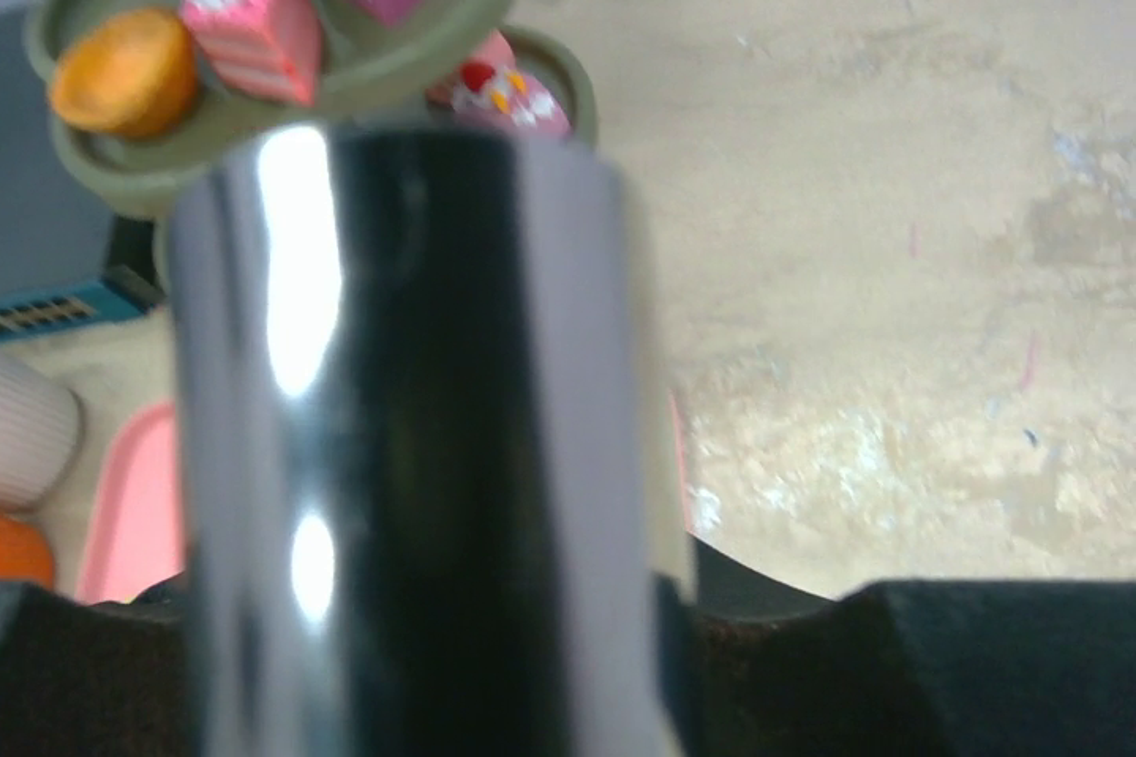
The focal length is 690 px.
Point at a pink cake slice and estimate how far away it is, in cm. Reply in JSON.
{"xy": [258, 35], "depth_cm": 23.6}
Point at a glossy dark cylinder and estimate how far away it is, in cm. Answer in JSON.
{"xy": [422, 625], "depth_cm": 7.7}
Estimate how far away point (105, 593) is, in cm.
36.2
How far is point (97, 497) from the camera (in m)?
0.388
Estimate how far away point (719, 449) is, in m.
0.310
